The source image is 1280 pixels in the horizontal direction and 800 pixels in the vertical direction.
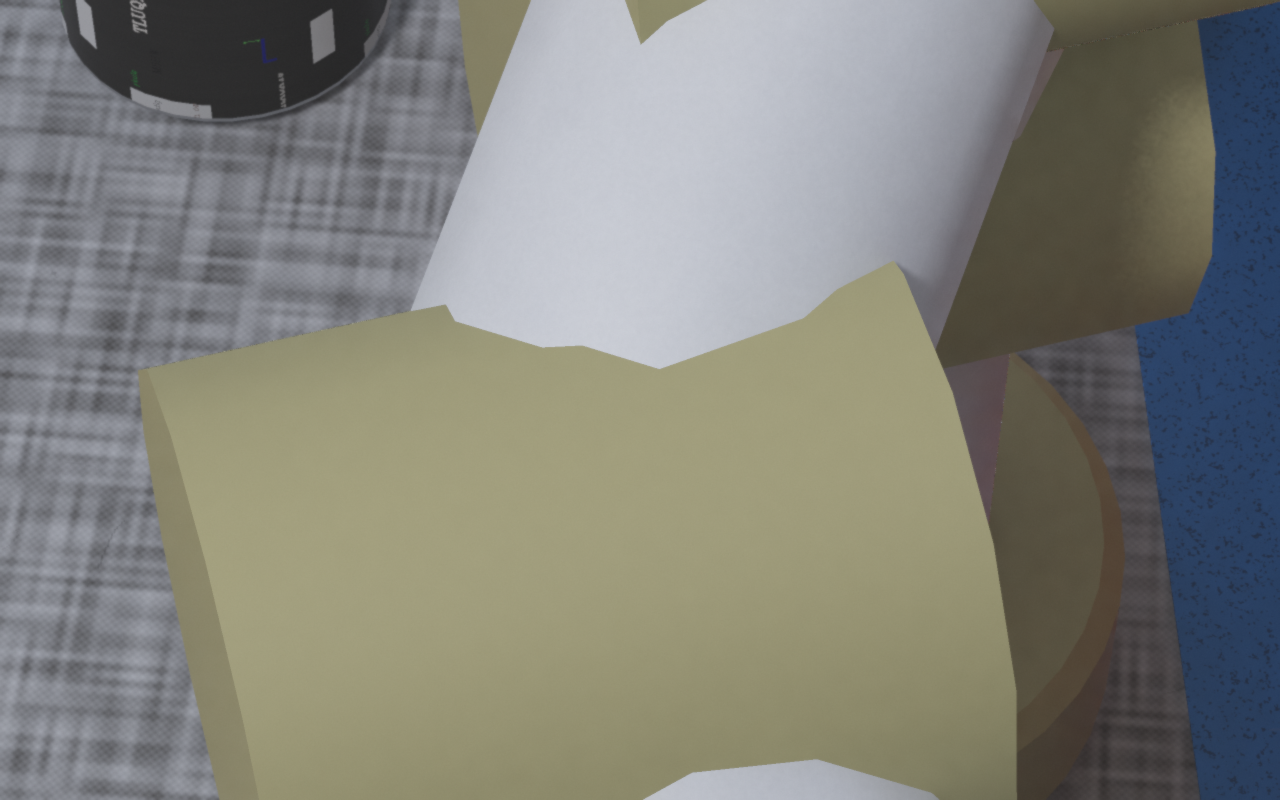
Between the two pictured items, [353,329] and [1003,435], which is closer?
[353,329]

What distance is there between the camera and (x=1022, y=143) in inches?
24.96

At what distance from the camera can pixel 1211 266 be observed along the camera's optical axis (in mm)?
839

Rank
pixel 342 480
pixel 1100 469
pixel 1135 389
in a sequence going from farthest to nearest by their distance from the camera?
pixel 1135 389, pixel 1100 469, pixel 342 480

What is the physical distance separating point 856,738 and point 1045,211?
126mm

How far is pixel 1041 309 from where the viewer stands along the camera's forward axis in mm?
654

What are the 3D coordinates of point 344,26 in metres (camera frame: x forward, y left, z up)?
(0.849, 0.057, 0.073)

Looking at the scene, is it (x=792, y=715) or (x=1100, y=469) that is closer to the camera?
(x=792, y=715)

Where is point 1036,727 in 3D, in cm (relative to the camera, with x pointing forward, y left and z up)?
(73.8, -6.7, -5.5)

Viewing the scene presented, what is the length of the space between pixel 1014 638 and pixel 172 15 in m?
0.208

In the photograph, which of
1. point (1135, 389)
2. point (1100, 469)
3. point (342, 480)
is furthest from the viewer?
point (1135, 389)

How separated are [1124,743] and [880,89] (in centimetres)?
25.2

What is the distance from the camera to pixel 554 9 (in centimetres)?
56.5

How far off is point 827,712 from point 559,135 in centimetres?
8.1

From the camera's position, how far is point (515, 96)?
1.855ft

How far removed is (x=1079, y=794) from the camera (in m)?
0.768

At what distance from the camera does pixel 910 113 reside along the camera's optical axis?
0.553 metres

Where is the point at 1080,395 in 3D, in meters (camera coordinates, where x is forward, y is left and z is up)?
(0.821, -0.083, 0.001)

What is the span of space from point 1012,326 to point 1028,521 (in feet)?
0.358

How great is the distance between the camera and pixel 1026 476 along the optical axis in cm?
76.6

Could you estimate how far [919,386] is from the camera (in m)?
0.540

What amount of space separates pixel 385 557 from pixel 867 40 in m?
0.091
